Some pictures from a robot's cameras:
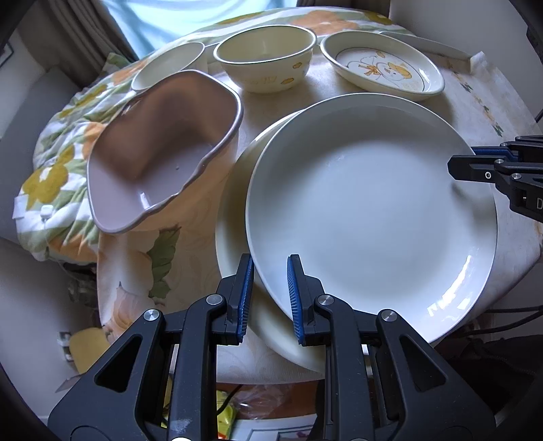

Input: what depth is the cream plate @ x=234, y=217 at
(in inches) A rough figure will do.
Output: Around 5 inches
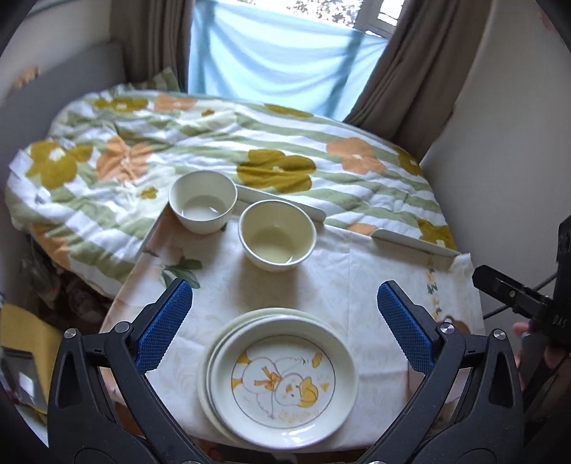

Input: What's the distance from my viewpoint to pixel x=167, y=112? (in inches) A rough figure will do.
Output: Around 33 inches
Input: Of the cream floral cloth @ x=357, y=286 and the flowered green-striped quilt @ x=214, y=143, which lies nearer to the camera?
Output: The cream floral cloth
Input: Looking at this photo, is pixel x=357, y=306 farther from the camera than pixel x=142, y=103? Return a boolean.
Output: False
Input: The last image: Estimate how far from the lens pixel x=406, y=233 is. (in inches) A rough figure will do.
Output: Around 29 inches
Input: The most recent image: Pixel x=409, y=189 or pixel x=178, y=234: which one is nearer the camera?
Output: Pixel x=178, y=234
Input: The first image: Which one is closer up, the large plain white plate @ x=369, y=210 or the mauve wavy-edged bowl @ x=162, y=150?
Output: The large plain white plate
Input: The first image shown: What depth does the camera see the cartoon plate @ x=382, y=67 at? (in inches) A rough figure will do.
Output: Around 8 inches
